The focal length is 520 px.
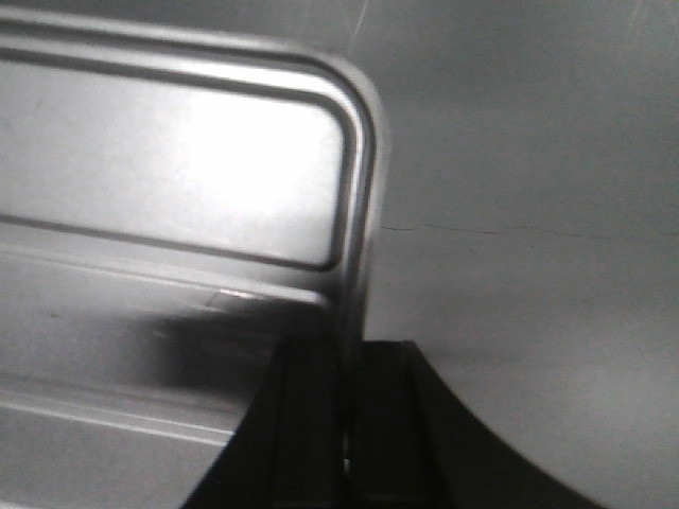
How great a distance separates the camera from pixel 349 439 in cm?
8.5

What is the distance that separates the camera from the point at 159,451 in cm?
13.3

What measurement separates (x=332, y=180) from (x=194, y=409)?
0.216ft

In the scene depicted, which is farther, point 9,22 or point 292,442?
point 9,22

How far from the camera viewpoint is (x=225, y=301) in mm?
119

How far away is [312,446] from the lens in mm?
77

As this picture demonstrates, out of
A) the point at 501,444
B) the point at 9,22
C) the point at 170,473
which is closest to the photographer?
the point at 501,444

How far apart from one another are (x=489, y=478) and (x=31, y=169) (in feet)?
0.364

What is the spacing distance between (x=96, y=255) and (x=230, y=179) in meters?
0.036

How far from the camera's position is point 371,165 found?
4.29 inches

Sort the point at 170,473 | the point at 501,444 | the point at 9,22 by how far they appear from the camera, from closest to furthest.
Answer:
the point at 501,444 → the point at 9,22 → the point at 170,473

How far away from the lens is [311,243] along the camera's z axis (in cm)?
11.5

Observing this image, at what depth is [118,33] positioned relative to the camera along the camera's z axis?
0.105 metres

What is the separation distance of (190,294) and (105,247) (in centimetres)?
2.2

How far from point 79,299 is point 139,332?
15mm

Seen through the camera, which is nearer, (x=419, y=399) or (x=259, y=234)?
(x=419, y=399)

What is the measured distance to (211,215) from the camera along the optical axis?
11.7cm

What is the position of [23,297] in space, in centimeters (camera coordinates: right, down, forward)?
(-7.3, 1.4, 12.3)

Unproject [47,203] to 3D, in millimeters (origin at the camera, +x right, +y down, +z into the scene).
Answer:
(-66, -8, 119)

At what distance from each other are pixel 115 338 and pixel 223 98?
0.200 ft

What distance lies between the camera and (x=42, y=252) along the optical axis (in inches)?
4.75

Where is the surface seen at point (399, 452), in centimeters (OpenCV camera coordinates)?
(0.9, 3.2, 7.9)
